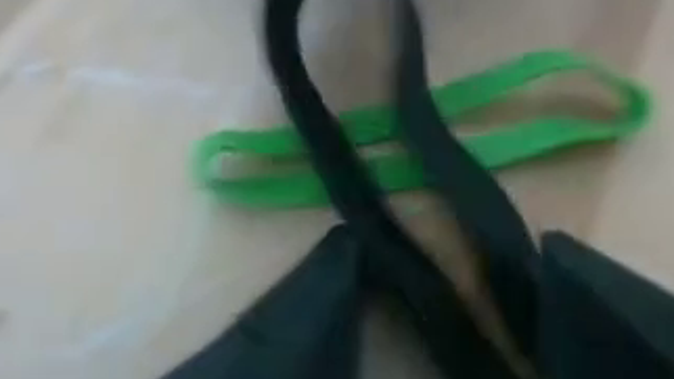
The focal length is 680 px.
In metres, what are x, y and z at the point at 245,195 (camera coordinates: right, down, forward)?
(-0.012, 0.001, 0.095)

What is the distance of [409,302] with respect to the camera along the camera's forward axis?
0.299 feet

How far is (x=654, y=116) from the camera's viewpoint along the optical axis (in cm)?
10.2

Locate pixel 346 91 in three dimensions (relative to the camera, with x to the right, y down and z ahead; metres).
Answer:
(0.002, -0.015, 0.103)

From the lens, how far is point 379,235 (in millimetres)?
94

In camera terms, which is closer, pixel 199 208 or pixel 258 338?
pixel 258 338

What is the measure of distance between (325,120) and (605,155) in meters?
0.04

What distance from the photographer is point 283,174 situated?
9.7cm

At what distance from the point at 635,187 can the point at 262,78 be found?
2.26 inches

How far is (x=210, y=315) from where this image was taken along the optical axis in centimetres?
8.9

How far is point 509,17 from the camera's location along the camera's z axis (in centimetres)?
10.8

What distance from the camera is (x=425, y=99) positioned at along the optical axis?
102mm

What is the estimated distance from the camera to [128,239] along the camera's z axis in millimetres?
91

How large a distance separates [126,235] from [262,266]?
0.059ft

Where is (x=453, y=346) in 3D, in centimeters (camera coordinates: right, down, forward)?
(1.5, 2.0, 8.9)

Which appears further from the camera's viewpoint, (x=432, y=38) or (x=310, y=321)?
(x=432, y=38)

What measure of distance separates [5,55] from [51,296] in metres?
0.04

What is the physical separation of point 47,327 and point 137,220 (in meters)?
0.02

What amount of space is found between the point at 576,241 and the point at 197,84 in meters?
0.06

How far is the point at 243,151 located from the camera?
9.7cm
